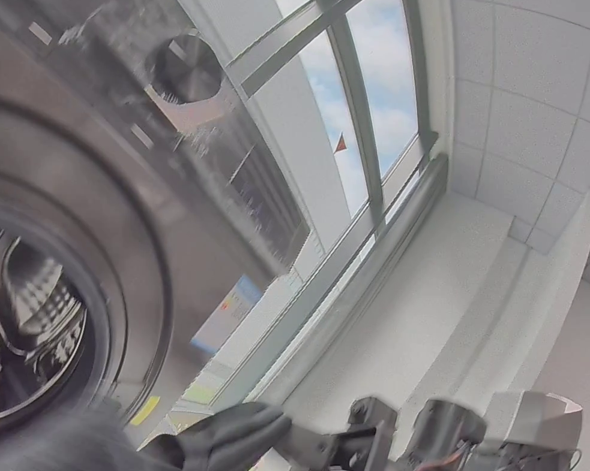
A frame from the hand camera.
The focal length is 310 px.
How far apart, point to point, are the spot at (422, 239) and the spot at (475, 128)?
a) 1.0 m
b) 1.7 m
a
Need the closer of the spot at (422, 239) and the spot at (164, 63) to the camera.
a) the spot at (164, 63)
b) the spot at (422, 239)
a
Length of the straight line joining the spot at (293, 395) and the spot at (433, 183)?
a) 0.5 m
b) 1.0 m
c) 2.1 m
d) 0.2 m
c
